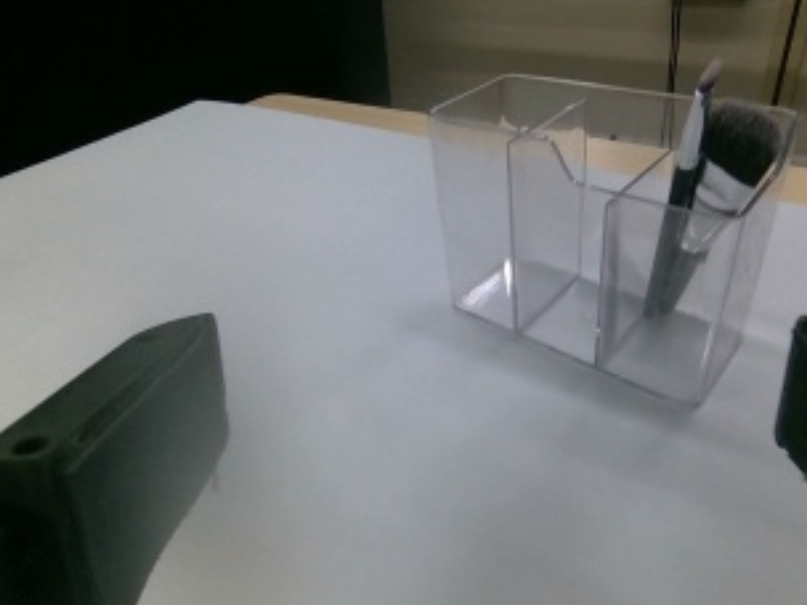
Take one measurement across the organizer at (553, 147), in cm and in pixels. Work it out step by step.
True size ≈ 12.9 cm
Opposite edges: (441, 217), (759, 260)
Size in pixels = √((759 - 441)² + (260 - 217)²) = 321 px
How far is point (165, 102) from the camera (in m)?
1.00
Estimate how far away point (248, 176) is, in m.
0.46
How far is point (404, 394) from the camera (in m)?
0.25
